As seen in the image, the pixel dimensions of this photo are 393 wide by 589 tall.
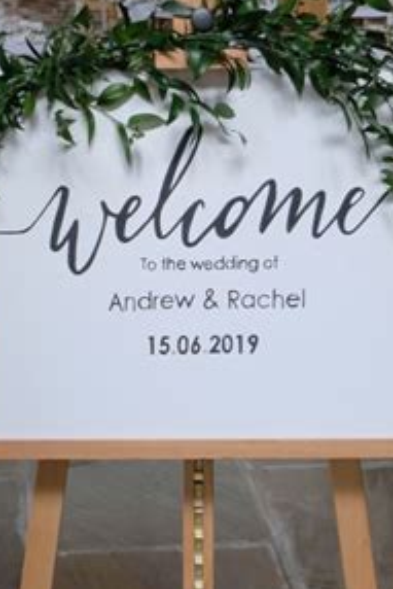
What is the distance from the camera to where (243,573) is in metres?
3.96

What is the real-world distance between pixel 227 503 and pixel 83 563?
0.58m

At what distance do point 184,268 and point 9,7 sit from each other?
44.5ft

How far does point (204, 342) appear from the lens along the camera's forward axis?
2225 millimetres

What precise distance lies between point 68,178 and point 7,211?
0.09 meters

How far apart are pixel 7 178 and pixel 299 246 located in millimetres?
407

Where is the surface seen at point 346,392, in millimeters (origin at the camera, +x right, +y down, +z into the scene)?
(209, 136, 2228)

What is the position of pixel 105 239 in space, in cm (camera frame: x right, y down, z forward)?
(-12, -7, 221)

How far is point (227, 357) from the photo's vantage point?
223 centimetres

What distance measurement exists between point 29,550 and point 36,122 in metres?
0.60

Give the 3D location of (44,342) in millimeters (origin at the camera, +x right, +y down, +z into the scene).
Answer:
(-208, 66, 2213)

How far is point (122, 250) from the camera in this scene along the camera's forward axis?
2.21m

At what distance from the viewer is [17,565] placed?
4.03m

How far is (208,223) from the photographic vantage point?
221cm

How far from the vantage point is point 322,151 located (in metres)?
2.19

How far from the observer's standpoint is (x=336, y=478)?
2291 millimetres

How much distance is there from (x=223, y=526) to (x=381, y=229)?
2176 millimetres

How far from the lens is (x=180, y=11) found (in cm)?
221
